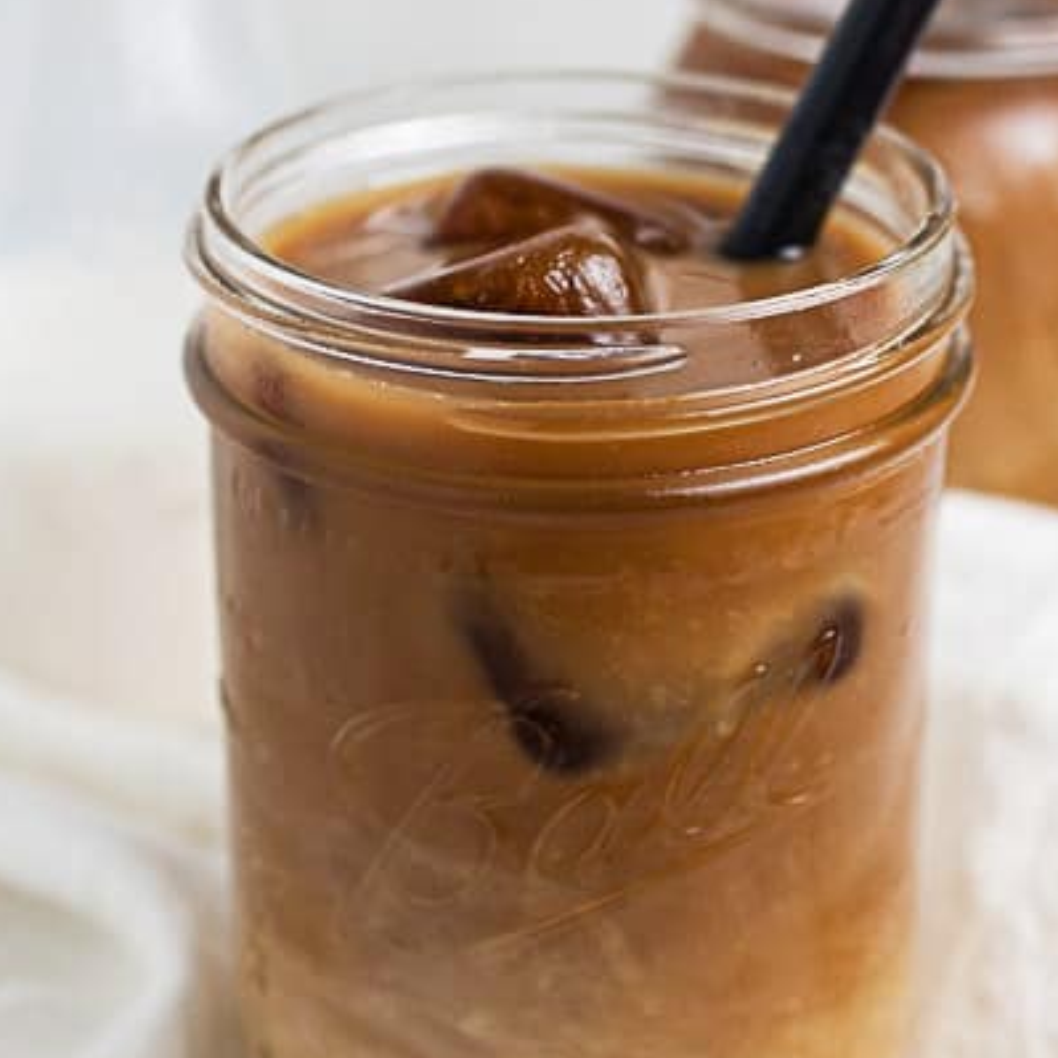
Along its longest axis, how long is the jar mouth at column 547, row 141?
8.3cm
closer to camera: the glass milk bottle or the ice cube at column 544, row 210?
the ice cube
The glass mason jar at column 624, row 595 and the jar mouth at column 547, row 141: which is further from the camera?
the jar mouth
